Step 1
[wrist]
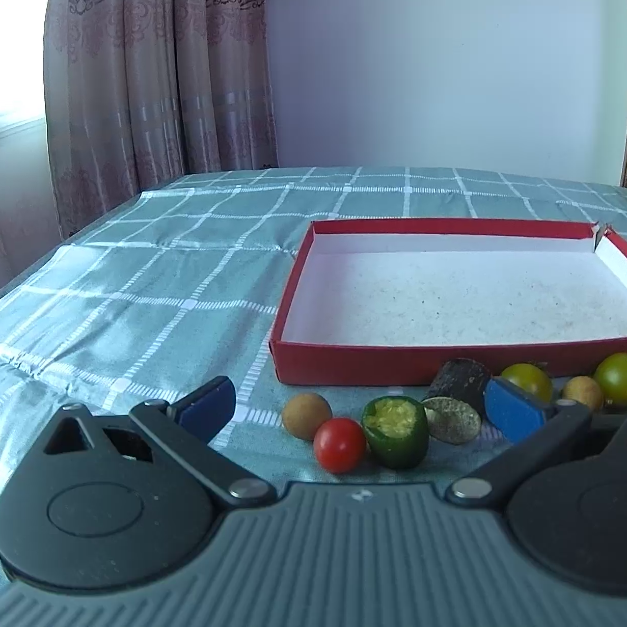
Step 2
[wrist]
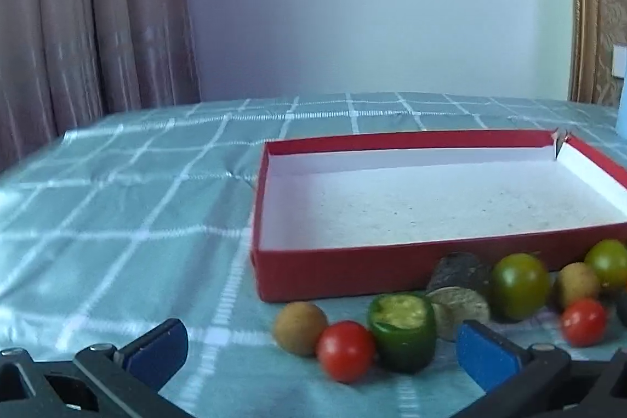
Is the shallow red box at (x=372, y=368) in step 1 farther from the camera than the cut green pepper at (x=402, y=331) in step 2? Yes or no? Yes.
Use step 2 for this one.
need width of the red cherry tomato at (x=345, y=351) 1.0 inches.
